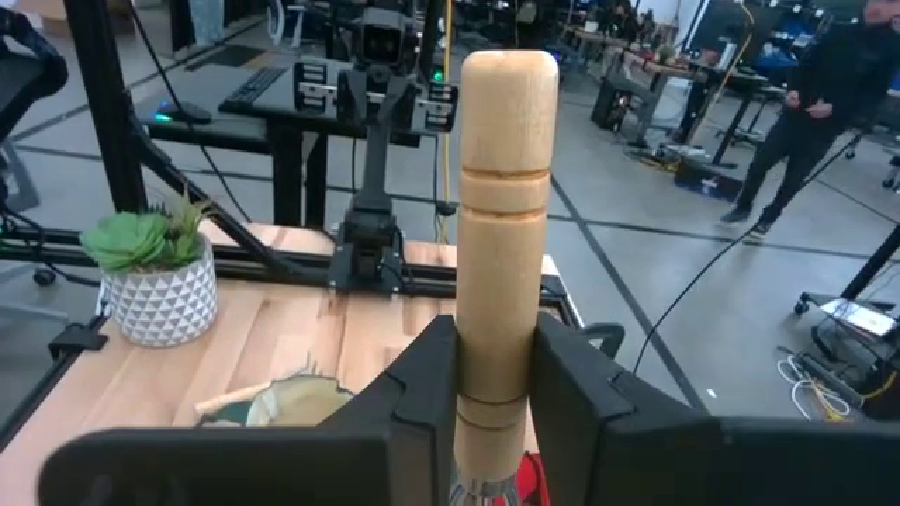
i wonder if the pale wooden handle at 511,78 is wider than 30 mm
No.
